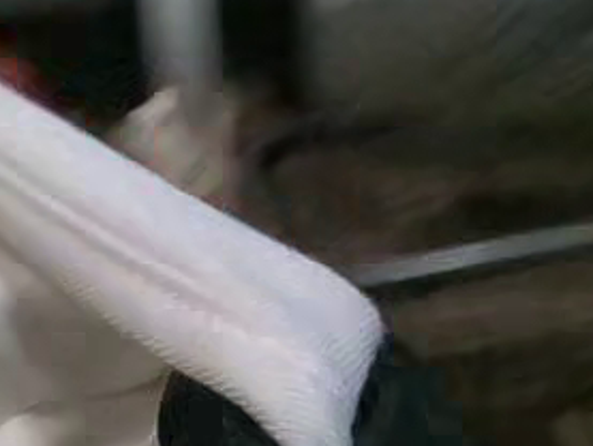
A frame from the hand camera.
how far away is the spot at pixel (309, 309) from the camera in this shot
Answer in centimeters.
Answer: approx. 7.5 centimeters
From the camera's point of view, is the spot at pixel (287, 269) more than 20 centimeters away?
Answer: no
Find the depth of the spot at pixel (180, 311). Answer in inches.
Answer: approx. 3.0 inches
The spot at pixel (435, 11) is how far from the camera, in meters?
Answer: approx. 0.186 meters
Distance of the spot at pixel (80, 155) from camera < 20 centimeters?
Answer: yes
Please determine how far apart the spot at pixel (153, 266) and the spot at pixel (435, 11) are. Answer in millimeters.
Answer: approx. 124 millimeters
